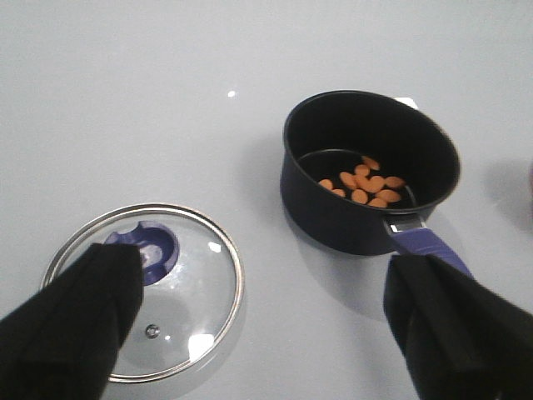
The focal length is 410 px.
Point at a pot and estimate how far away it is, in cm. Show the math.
Pixel: (333, 217)
Edges: (284, 160), (453, 189)
Apparent span = sqrt((453 - 284)^2 + (189 - 160)^2) = 171 px
Real span ≈ 15.0 cm
Depth = focal length * real span / apparent span = 410 * 15.0 / 171 = 36.0 cm
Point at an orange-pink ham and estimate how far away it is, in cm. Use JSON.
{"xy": [366, 182], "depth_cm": 47.3}
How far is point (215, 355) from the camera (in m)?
0.335
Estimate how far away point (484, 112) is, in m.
0.606
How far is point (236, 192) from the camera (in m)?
0.455
